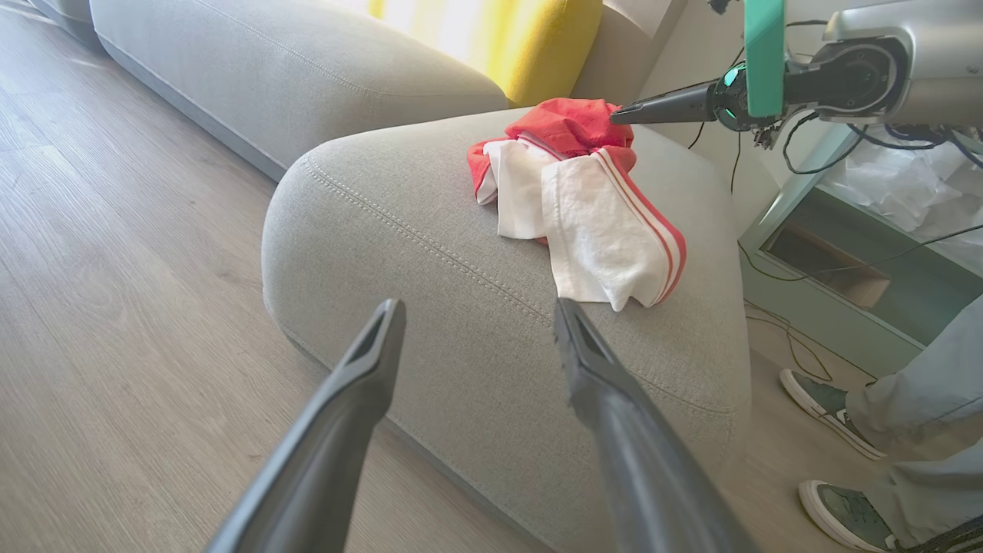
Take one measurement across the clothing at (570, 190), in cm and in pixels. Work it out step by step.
Actual span ≈ 21.0 cm
Edges: (523, 115), (639, 301)
Span in the image = √((639 - 523)² + (301 - 115)²) = 219 px
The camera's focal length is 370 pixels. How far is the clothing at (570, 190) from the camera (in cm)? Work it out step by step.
Depth = focal length × actual span / span in the image = 370 × 21.0 / 219 = 35.5 cm
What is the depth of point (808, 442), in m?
0.74
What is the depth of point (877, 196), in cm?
93.8
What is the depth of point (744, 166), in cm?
112.1
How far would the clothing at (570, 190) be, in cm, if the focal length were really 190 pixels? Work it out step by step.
Depth = focal length × actual span / span in the image = 190 × 21.0 / 219 = 18.2 cm
